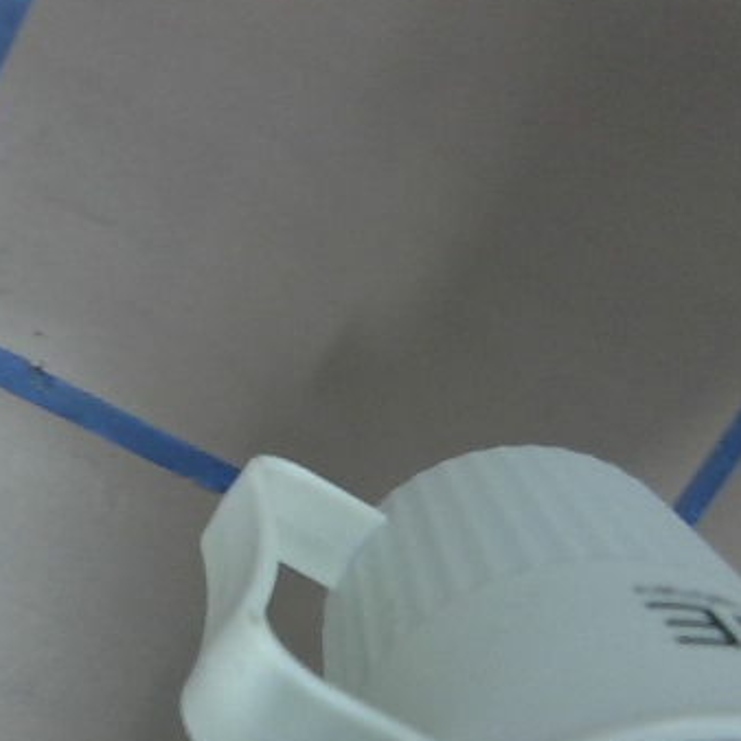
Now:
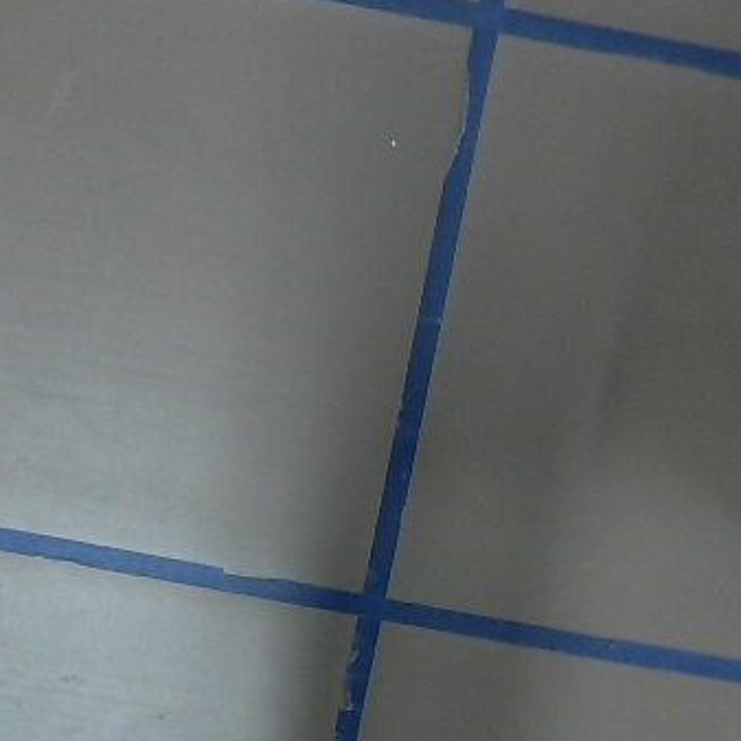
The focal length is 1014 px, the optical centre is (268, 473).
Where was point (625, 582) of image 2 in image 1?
hidden
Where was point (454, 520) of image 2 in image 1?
hidden
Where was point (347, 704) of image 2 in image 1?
out of view
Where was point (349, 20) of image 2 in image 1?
out of view
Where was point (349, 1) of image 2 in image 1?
out of view
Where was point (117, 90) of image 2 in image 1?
out of view
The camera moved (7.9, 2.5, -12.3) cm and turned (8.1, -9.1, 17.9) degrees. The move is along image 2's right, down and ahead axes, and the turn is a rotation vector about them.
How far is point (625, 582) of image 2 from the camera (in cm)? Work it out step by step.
Same point in image 1: hidden, so can't triangulate
Depth ≈ 43.2 cm
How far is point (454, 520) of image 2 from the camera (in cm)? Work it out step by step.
Same point in image 1: hidden, so can't triangulate
Depth ≈ 43.1 cm
